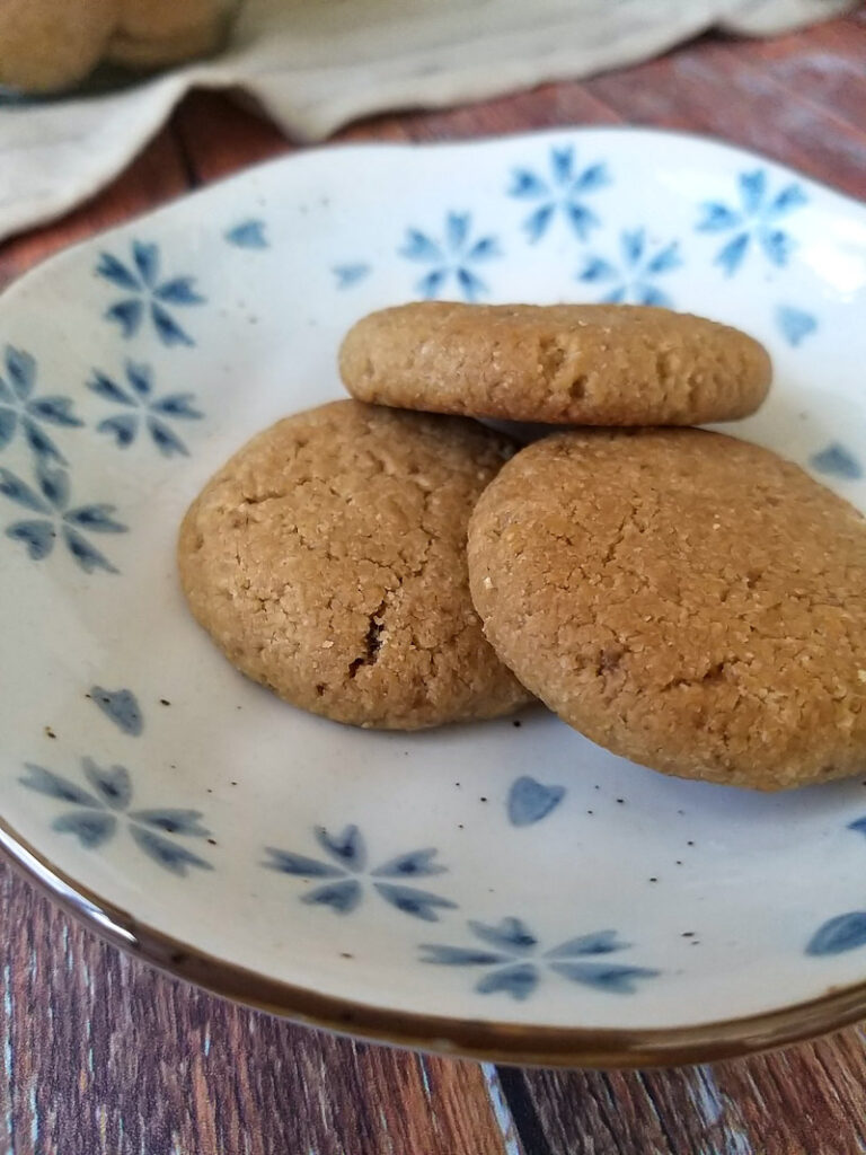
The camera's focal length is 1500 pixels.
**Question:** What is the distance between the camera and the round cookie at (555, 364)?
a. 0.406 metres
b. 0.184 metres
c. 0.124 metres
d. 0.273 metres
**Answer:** b

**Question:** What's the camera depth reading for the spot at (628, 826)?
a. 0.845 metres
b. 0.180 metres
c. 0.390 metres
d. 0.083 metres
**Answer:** b

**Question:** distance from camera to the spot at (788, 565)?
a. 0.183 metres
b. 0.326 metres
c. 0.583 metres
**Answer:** a

